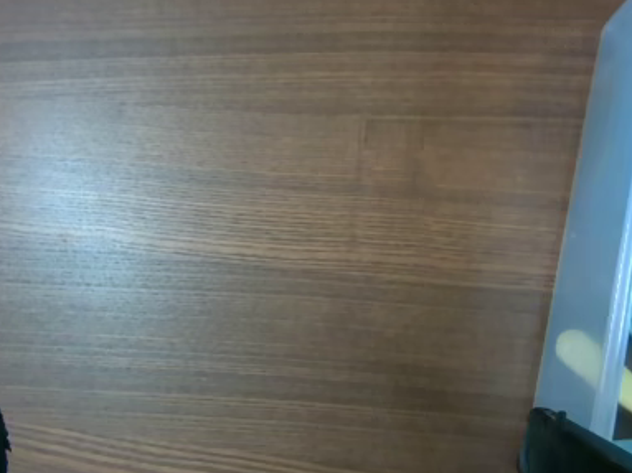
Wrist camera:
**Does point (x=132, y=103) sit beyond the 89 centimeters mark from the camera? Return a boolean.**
False

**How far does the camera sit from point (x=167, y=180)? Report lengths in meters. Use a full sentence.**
The distance between the lens and point (x=167, y=180) is 0.352 meters.

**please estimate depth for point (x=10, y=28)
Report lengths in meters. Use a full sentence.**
The z-distance from the camera to point (x=10, y=28) is 0.366 meters.

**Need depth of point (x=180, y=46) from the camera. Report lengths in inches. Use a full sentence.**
From the lens, point (x=180, y=46) is about 14.4 inches away.

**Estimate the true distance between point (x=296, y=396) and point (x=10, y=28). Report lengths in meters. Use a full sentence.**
The 3D distance between point (x=296, y=396) and point (x=10, y=28) comes to 0.326 meters.

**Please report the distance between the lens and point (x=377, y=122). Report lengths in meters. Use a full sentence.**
The camera is separated from point (x=377, y=122) by 0.358 meters.

